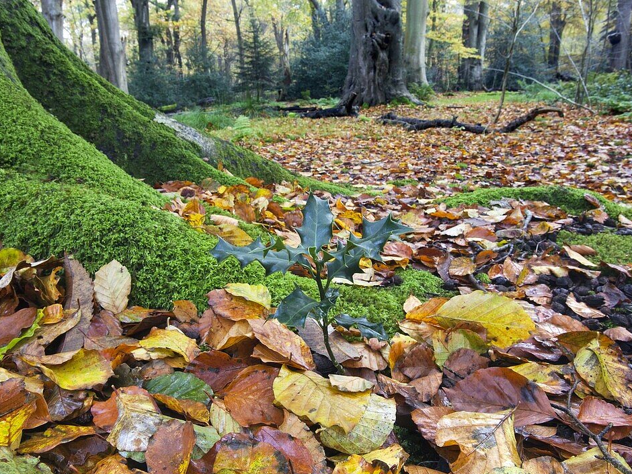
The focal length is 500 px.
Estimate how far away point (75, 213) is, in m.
0.907
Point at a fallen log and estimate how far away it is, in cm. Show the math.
Pixel: (462, 125)
Edges: (381, 122), (561, 116)
Size in the image = sqrt((561 - 381)**2 + (122 - 116)**2) = 180 px
Physical size ~ 144.8 cm
Depth = focal length * physical size / size in the image = 500 * 144.8 / 180 = 402.2 cm
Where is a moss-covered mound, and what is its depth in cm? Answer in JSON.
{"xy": [543, 195], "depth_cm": 153.5}
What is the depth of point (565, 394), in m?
0.718
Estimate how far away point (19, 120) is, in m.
1.132
